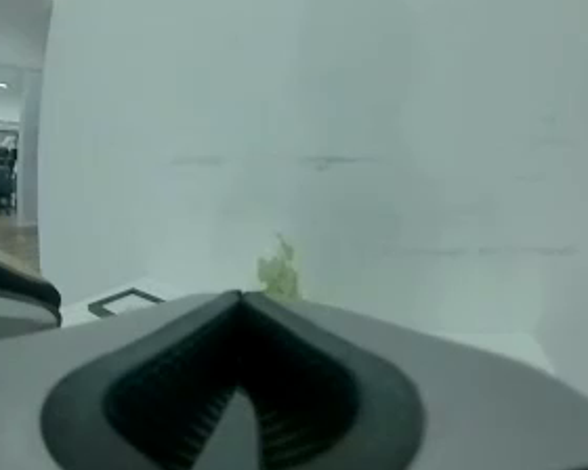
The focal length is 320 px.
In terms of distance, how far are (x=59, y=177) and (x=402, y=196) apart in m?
0.93

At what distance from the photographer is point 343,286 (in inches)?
23.10

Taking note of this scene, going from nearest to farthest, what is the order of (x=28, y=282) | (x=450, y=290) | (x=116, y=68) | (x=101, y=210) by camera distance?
(x=28, y=282), (x=450, y=290), (x=116, y=68), (x=101, y=210)

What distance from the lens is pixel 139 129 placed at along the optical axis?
0.65 m

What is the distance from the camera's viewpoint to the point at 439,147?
1.575ft

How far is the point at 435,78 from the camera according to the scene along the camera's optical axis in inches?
17.79

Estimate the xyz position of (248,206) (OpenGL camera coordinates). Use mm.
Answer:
(-86, 52, -605)

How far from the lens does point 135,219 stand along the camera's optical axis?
709 mm

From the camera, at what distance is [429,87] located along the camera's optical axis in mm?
459

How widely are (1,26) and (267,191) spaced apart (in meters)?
4.79

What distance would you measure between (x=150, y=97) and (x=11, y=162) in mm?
4972

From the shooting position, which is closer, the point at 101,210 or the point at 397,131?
the point at 397,131

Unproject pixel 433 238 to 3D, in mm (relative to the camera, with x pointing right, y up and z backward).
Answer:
(228, -12, -519)

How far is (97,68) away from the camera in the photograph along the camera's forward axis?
2.190ft

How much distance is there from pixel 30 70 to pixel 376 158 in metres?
4.90

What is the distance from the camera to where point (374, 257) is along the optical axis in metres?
0.56

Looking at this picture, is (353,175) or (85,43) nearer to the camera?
(353,175)

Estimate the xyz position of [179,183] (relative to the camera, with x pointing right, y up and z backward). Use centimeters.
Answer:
(-24.5, 10.3, -64.5)

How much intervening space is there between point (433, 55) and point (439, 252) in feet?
1.06

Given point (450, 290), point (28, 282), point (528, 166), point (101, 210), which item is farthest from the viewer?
point (101, 210)

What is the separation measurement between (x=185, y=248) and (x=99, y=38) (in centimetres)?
63.2

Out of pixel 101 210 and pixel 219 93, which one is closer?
pixel 219 93

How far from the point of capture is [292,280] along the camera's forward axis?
1.814 ft
